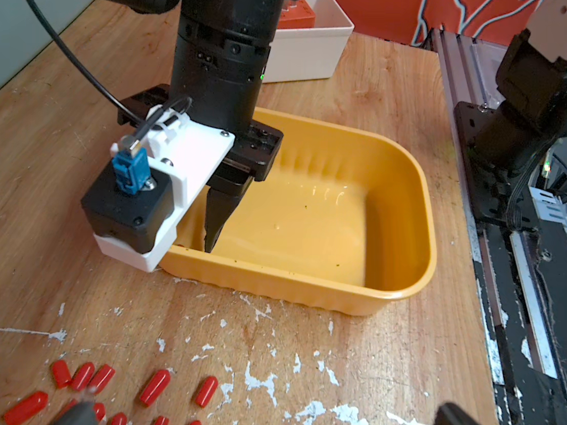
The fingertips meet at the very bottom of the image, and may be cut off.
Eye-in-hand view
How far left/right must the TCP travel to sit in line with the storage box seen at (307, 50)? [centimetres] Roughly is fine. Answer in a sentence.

The side-to-side move that centers the gripper on the storage box seen at (307, 50) is 6 cm to the right.

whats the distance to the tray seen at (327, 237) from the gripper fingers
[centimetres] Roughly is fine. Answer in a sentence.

The straight-line distance between the gripper tips and the tray seen at (327, 237) is 26 cm.

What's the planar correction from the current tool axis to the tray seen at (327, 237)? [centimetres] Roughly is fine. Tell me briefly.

Shift 7 cm to the right and 8 cm down.

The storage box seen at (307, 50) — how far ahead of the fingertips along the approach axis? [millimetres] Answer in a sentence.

The approach-axis offset between the TCP and the storage box seen at (307, 50) is 431 mm.

